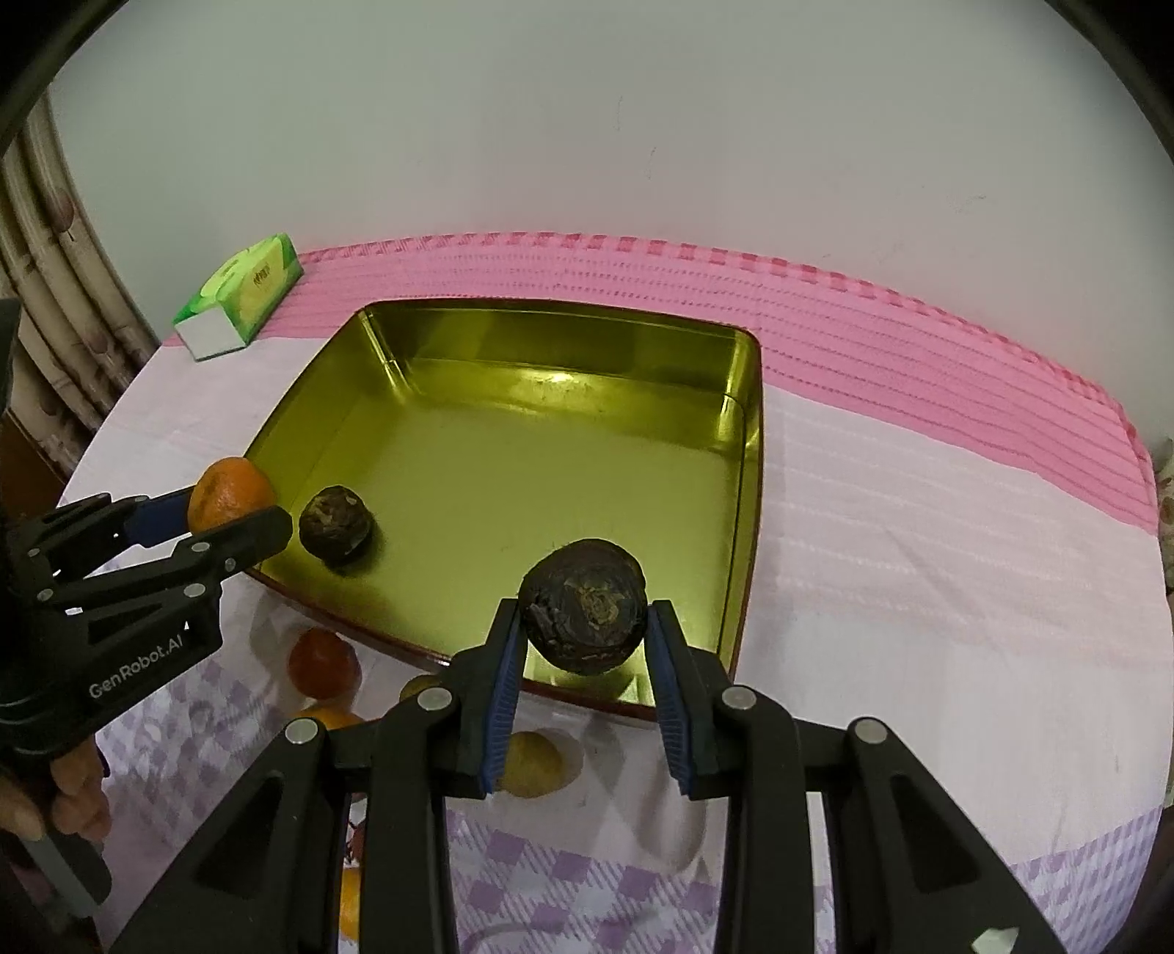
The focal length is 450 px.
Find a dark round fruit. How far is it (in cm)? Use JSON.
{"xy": [584, 615], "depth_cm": 10.8}
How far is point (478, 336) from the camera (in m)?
0.251
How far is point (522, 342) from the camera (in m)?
0.248
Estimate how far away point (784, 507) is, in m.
0.200
